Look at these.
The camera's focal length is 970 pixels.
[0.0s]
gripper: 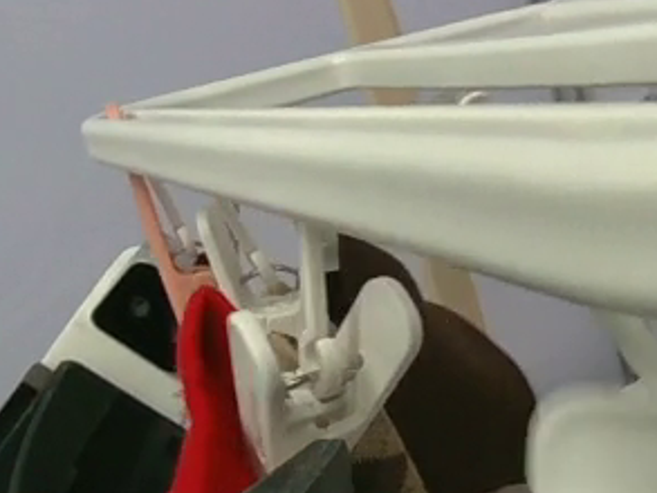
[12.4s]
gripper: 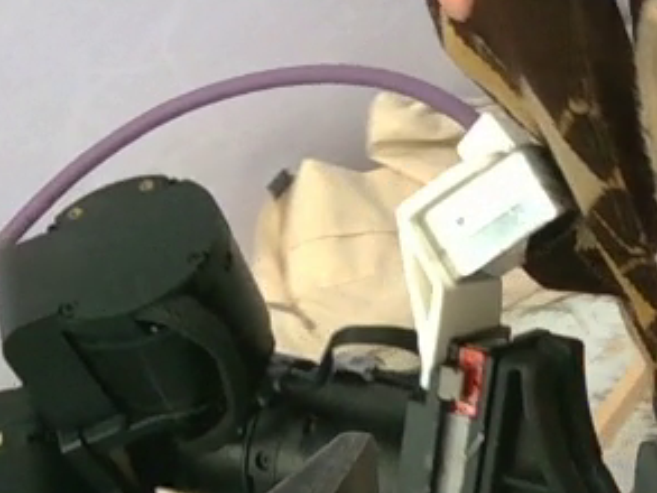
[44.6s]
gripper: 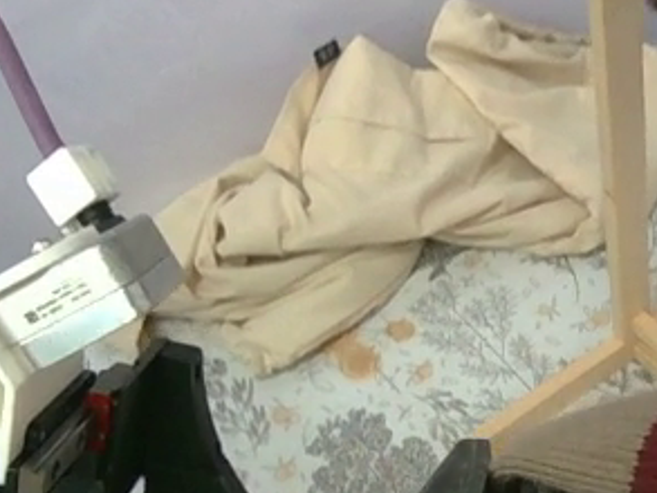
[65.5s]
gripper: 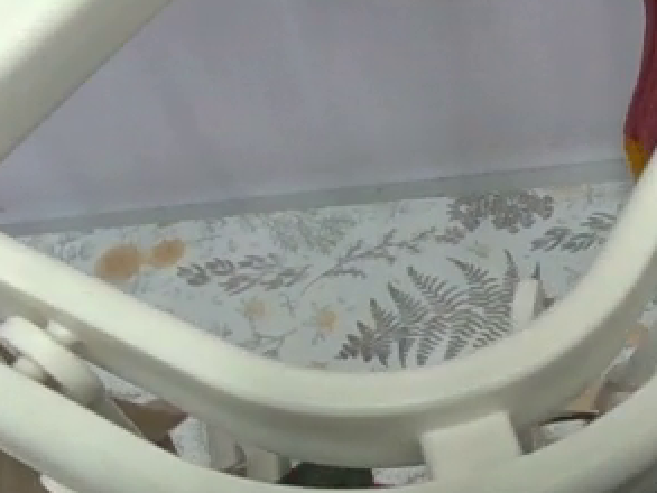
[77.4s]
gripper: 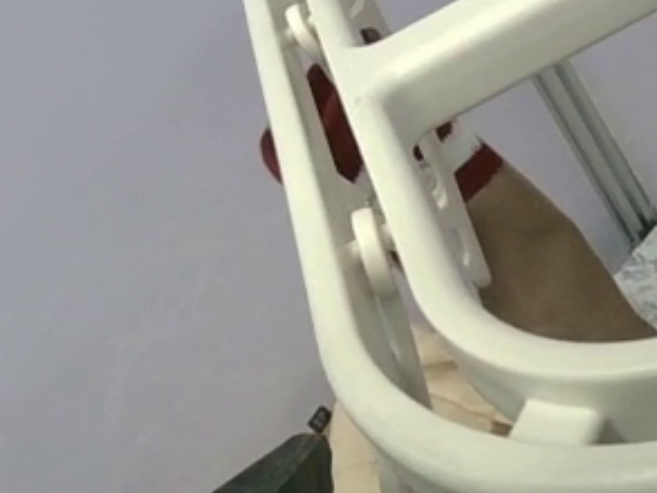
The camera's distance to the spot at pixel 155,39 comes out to 0.754 meters.
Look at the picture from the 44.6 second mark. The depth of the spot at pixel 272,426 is 0.694 meters.
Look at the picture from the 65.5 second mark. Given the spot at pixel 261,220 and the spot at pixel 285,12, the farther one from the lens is the spot at pixel 261,220.
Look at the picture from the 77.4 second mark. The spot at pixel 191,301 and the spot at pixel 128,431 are 0.110 meters apart.
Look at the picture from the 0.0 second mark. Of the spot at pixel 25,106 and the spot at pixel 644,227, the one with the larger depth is the spot at pixel 25,106.
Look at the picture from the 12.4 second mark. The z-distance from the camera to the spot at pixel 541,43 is 0.228 meters.
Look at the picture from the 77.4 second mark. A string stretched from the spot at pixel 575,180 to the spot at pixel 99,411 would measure 0.498 meters.
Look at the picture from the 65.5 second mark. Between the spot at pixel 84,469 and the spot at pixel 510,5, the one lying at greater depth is the spot at pixel 510,5.
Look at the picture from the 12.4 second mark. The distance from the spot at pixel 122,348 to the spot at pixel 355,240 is 0.495 meters.
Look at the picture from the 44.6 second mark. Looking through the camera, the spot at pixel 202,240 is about 0.740 meters away.
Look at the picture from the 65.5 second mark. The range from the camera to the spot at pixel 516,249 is 0.702 meters.
